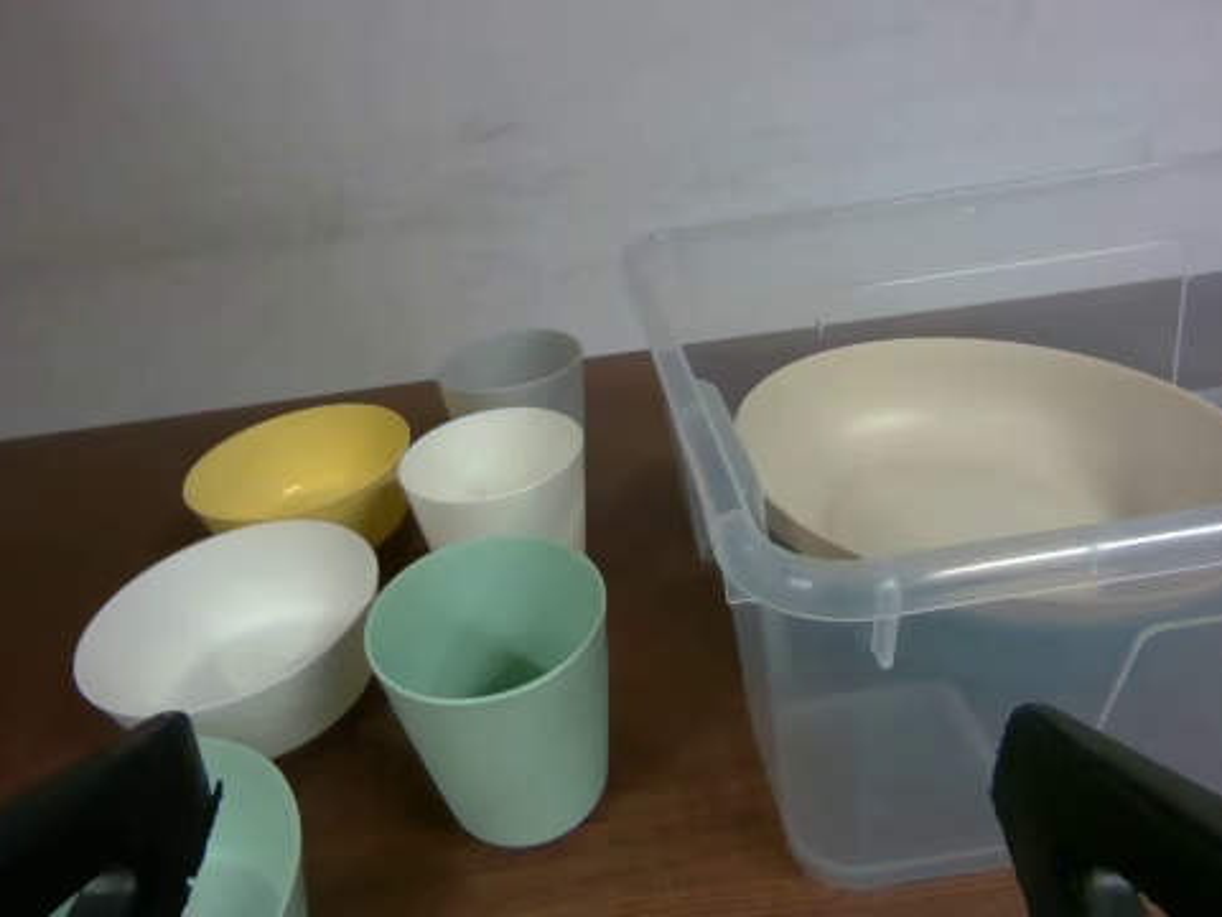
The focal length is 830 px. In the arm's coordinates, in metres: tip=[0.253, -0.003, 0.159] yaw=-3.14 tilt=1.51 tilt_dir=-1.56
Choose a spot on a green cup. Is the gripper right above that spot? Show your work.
Green cup: at (487, 632)
Where the gripper would land: below the image
Gap right in the image ≈ -0.059 m
Gap up in the image ≈ 0.159 m
Image right, in the arm's axes = (cos(yaw), sin(yaw)) = (cos(-3.14), sin(-3.14)) = (-1.000, -0.002)
Image up, in the arm's axes = (-sin(yaw), cos(yaw)) = (0.002, -1.000)
Move = gap right * image right + gap up * image up = -0.059 * (-1.000, -0.002) + 0.159 * (0.002, -1.000) = (0.059, -0.159) m
Goal = tip + move = (0.253, -0.003) + (0.059, -0.159) = (0.312, -0.162) m
Length of the move = sqrt(0.059^2 + (-0.159)^2) = 0.170 m
Lined up (within 0.02 m)? 0.170 >= 0.02, so no
